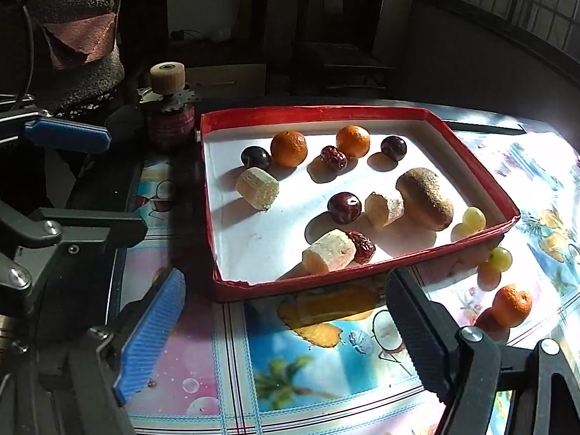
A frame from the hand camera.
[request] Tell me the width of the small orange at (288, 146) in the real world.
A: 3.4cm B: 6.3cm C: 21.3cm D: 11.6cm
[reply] A
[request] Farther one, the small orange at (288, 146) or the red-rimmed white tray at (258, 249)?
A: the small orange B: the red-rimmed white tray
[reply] A
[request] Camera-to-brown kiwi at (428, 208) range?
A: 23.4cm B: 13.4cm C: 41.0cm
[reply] A
